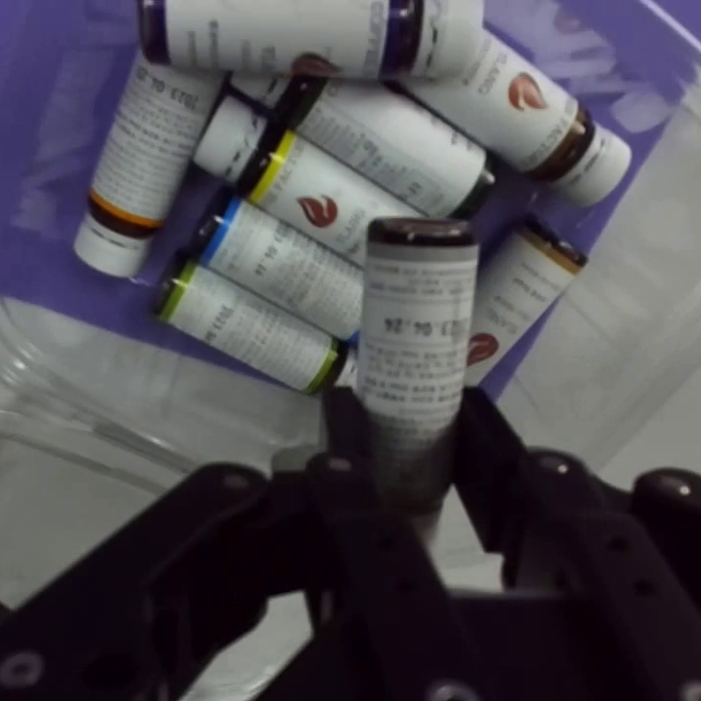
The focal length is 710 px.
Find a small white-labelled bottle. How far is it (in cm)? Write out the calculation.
Position in the image: (280, 171)
Opposite edges: (283, 220), (324, 152)
Apparent size = √((324 - 283)² + (220 - 152)²) = 79 px
Physical size ≈ 2.2 cm
Distance = focal length × physical size / apparent size = 710 × 2.2 / 79 = 19.8 cm
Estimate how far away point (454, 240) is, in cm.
14.2
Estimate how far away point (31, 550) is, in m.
0.30
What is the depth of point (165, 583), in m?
0.10
